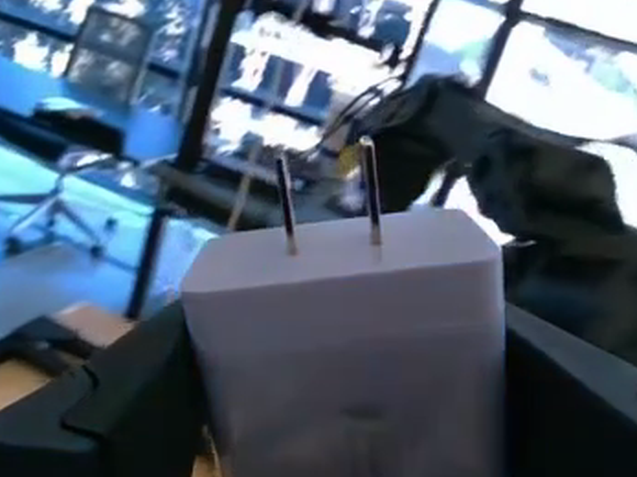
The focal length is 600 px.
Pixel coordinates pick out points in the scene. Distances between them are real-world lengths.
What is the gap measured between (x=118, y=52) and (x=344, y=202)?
219.3 centimetres

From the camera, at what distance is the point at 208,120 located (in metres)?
1.157

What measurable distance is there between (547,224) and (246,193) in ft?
2.759

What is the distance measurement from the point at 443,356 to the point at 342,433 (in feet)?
0.062

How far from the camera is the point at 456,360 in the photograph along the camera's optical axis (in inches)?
3.35

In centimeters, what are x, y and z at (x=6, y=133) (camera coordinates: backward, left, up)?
(-263.7, 144.0, 48.6)

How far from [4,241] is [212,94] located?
82.94 inches

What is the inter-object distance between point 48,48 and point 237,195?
322.1cm

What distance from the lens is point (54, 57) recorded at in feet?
12.044

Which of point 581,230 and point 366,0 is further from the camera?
point 366,0

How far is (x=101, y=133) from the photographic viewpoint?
1.961 meters

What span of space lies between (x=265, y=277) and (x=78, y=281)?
279.3 cm

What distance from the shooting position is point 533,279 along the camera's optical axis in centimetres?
28.8

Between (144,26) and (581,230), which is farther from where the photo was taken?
(144,26)

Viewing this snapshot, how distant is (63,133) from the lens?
197.5 centimetres

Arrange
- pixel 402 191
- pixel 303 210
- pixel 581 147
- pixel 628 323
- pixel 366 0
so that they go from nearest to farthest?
pixel 628 323, pixel 581 147, pixel 402 191, pixel 303 210, pixel 366 0

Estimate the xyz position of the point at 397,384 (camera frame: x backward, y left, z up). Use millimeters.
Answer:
(-86, -11, -21)

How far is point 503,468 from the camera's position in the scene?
0.302ft

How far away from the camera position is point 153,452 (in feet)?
0.240

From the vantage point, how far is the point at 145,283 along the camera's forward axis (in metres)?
2.395

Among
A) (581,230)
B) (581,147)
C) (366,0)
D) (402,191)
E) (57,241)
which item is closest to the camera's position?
(581,230)

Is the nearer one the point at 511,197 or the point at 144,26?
the point at 511,197

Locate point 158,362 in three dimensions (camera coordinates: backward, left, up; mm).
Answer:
(-76, 21, -16)
